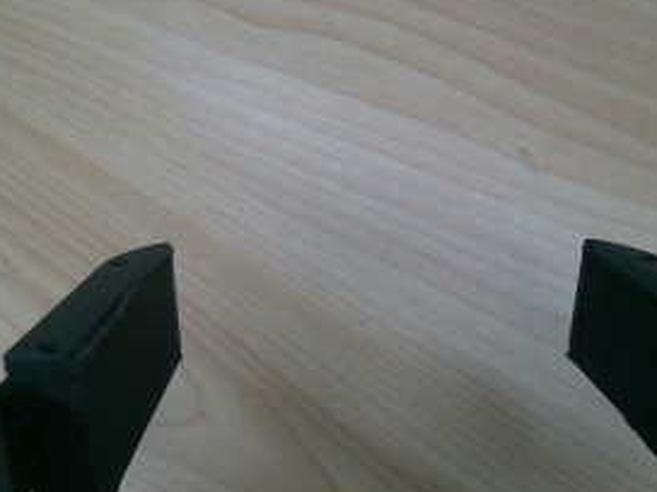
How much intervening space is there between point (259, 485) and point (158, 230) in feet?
0.236

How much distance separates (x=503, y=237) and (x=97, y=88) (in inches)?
5.27

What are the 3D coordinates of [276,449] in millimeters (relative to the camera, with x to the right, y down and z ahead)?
(-12, 47, 121)

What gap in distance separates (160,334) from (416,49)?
12.4 centimetres

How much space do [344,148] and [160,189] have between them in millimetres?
54

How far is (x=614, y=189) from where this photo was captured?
0.141 m

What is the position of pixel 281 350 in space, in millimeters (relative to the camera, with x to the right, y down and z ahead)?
(-12, 26, 130)

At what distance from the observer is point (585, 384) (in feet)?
0.401

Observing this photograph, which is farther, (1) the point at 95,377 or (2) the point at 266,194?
(2) the point at 266,194

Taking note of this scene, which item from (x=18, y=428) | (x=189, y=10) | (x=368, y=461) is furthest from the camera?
(x=189, y=10)

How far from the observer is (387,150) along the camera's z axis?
15.1cm

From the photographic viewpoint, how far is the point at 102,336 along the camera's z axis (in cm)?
6.8

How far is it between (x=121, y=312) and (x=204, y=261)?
68 millimetres

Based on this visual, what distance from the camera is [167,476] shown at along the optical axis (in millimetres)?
121

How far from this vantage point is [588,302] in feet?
0.299

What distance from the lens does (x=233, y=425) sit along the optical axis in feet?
0.408

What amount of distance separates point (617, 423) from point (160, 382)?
0.099 metres

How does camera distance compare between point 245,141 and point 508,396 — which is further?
point 245,141

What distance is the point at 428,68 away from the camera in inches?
6.37

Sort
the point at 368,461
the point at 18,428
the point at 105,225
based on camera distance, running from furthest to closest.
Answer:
the point at 105,225, the point at 368,461, the point at 18,428

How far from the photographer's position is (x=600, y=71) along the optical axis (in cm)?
15.7

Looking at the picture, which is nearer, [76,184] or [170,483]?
[170,483]

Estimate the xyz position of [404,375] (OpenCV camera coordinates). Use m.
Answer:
(0.018, 0.031, 0.126)
